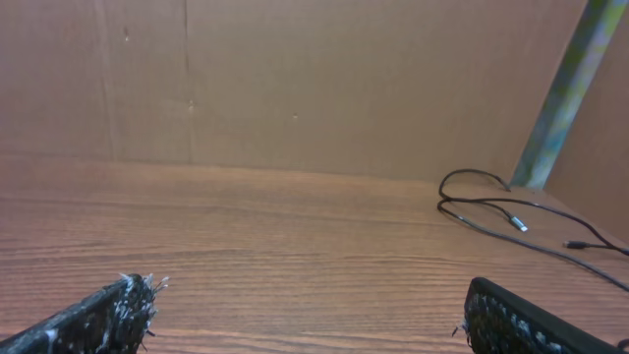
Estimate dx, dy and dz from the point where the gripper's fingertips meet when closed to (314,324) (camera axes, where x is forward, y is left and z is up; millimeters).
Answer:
(217, -3, -111)

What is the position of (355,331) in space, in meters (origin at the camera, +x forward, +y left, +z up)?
(0.309, -0.042, -0.152)

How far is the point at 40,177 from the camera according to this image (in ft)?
1.711

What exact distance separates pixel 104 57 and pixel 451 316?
650 millimetres

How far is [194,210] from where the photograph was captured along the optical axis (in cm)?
47.7

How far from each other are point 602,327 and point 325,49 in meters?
0.528

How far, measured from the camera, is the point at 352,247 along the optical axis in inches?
17.05

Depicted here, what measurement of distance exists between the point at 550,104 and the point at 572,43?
0.113 meters

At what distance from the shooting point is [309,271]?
1.246ft

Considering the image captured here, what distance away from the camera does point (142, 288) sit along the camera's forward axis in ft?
0.292

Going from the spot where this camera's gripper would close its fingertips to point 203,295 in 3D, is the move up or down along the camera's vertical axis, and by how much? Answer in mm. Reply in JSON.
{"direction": "down", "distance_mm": 90}

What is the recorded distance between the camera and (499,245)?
472 millimetres

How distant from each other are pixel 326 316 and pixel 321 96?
0.393 meters

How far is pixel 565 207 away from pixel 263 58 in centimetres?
64.0

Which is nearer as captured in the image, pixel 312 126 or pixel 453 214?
pixel 453 214

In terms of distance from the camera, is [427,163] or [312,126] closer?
[312,126]

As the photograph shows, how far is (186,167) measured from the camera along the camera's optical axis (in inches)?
24.11

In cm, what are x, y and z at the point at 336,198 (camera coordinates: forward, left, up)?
(55.8, -4.3, -3.9)

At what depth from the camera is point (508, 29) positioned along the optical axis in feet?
1.829

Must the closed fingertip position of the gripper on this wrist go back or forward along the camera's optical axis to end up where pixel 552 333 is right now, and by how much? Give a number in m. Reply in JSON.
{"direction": "back", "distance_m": 0.031}

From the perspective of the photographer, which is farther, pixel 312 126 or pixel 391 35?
pixel 312 126

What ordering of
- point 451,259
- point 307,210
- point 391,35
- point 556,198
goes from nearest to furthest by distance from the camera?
point 451,259 < point 307,210 < point 391,35 < point 556,198

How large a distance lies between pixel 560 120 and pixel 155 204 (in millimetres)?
775

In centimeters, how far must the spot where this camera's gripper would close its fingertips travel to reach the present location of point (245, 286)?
27.8

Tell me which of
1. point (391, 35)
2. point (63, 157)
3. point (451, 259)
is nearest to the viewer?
point (451, 259)

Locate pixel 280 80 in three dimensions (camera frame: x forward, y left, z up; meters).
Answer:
(0.575, 0.056, 0.172)

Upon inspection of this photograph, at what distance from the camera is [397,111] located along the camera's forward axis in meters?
0.610
